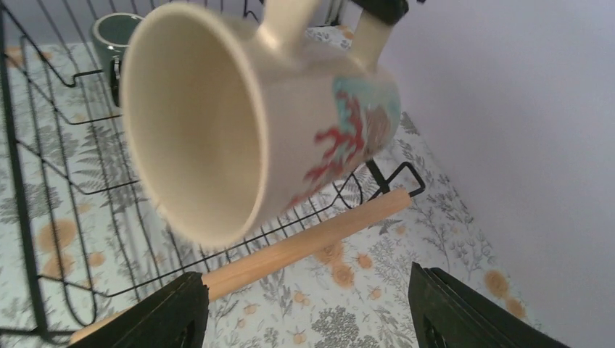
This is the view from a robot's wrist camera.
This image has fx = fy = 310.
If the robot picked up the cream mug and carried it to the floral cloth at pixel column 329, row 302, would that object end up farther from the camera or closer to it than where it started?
farther
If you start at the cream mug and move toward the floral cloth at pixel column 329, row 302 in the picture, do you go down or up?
down
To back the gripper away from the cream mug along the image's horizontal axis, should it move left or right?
right
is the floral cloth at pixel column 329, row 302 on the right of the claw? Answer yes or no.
yes
